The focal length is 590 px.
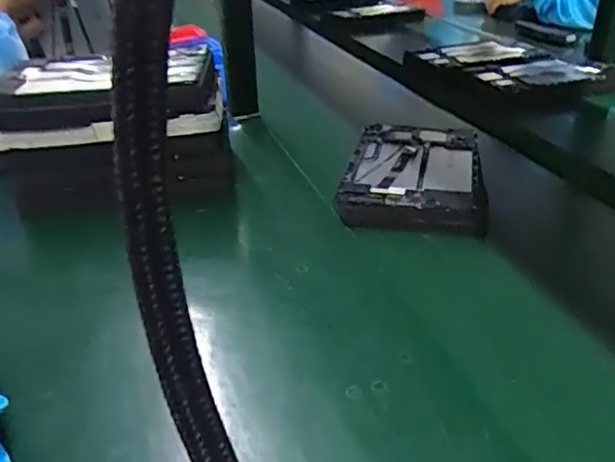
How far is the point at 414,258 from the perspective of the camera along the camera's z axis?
60.2 centimetres

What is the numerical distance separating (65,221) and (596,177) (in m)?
0.679

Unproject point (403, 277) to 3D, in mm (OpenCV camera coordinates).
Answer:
(94, 45, 575)

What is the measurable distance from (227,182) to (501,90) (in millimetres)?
536

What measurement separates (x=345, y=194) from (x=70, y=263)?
329 mm

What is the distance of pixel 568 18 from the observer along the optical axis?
1.302m

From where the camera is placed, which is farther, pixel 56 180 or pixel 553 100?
pixel 553 100

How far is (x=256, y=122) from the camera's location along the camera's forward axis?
2.873 ft

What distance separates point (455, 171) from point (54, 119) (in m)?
0.446

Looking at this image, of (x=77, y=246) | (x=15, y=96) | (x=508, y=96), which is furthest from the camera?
(x=508, y=96)

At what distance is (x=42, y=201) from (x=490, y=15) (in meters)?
1.241

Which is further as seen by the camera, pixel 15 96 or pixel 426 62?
pixel 426 62

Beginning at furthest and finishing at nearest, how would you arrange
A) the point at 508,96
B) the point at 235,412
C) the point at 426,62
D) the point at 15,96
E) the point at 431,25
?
1. the point at 431,25
2. the point at 426,62
3. the point at 508,96
4. the point at 15,96
5. the point at 235,412

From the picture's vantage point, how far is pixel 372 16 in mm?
1515

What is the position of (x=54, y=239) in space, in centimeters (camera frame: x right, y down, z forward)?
(-29.1, 1.0, 67.4)

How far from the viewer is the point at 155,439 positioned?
396 mm

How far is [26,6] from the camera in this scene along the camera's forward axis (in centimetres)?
82.9

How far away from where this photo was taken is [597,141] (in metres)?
1.087

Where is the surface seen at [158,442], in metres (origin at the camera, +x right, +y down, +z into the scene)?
(-0.100, 0.142, 0.392)

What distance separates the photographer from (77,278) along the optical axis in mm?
684

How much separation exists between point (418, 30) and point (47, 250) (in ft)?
3.810

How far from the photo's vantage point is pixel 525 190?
3.600 feet

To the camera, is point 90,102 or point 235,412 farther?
point 90,102
